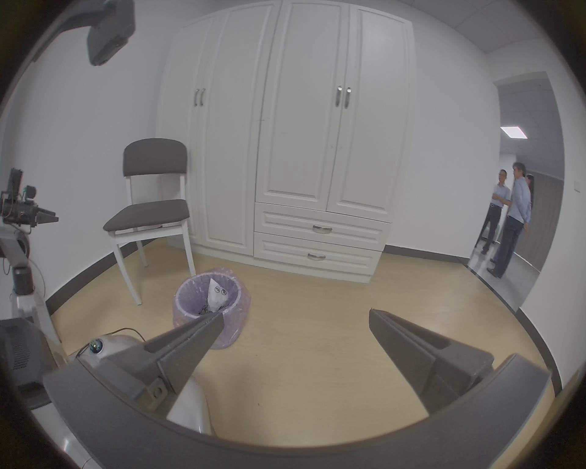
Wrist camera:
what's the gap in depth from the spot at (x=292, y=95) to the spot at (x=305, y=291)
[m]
0.260 metres behind.
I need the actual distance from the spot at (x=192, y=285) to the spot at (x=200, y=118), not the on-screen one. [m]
Around 0.896 metres, point to point.
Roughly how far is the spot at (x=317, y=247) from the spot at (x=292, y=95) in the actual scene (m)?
The distance is about 0.840 metres.
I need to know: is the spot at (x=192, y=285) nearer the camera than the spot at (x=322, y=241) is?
yes
